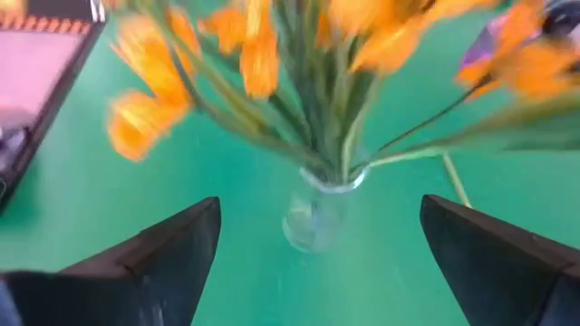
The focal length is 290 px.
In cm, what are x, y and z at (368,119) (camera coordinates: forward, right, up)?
(38.0, 10.3, 5.5)

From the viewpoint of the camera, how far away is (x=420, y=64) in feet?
1.42

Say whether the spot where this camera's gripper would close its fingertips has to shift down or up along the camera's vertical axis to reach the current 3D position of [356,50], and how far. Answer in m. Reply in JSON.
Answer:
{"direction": "up", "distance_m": 0.066}

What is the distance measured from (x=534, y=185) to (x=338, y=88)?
33.6 centimetres

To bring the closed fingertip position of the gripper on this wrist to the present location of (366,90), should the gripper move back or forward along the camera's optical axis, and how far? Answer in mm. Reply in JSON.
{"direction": "forward", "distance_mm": 37}

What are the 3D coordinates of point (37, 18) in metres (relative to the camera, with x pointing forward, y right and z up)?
(0.453, -0.388, 0.222)

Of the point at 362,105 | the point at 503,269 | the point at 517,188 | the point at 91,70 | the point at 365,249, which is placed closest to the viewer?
the point at 503,269

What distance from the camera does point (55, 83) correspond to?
1.280 feet

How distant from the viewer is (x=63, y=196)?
1.024ft

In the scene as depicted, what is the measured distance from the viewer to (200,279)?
3.50 inches

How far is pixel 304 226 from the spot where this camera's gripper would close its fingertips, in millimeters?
203

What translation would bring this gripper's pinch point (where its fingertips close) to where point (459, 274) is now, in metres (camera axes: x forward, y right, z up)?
(-0.024, 0.039, -0.015)

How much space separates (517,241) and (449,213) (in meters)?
0.02

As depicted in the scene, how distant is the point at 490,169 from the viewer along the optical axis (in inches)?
13.82

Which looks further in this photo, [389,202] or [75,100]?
[75,100]

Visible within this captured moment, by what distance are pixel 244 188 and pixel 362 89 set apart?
0.687 ft

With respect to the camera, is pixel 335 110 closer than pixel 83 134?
Yes

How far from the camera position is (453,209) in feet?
0.29

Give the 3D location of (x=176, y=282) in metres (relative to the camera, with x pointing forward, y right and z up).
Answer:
(0.075, -0.029, -0.031)

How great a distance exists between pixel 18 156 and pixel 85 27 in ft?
0.76

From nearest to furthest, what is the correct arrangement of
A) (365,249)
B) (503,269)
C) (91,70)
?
(503,269)
(365,249)
(91,70)

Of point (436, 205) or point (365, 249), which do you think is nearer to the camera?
point (436, 205)

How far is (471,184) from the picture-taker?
1.115 feet

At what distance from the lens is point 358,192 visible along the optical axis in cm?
32.9

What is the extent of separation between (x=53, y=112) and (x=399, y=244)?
1.439 ft

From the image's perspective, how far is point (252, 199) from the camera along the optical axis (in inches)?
12.53
